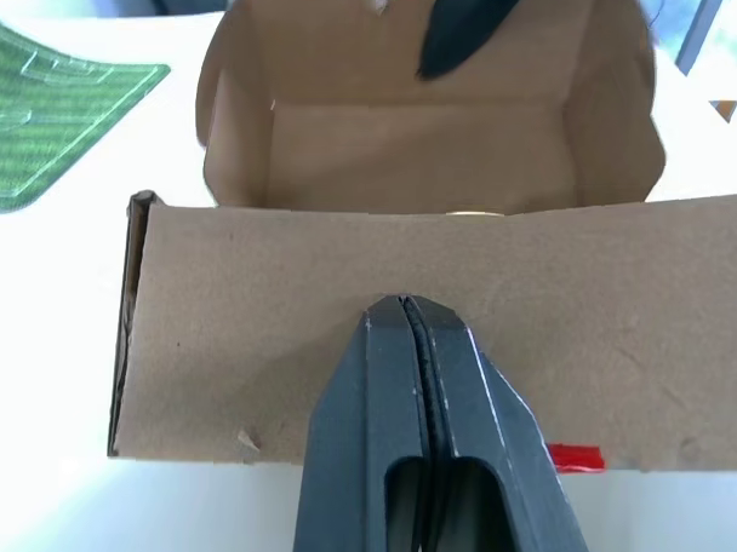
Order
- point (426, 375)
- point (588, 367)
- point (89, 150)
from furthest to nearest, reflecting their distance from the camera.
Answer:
point (89, 150) > point (588, 367) > point (426, 375)

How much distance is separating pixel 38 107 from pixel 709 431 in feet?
1.723

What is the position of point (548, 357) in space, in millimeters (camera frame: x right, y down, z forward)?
(39, 18, 102)

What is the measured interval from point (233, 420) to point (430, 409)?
5.1cm

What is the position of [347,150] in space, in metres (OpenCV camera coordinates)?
(-0.014, -0.081, 0.311)

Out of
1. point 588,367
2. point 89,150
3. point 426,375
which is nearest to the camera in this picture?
point 426,375

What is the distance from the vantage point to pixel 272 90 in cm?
30.7

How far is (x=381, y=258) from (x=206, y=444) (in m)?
0.054

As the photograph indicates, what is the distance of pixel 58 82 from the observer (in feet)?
1.522

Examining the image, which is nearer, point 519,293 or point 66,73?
point 519,293

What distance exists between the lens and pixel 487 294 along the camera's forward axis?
0.106m

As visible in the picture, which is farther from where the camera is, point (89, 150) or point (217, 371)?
point (89, 150)

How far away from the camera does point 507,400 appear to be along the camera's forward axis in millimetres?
67

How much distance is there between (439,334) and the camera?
7.6cm

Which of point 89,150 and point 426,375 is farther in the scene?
point 89,150

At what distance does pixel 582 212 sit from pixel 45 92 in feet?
1.688

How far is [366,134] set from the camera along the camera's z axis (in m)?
0.314

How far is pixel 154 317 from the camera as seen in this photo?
104 millimetres

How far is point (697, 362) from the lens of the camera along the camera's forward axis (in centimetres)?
9.7

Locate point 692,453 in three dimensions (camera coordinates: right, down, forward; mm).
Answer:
(66, 36, 95)

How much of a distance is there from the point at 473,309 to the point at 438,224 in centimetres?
2.3

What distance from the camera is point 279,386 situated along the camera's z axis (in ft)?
0.332
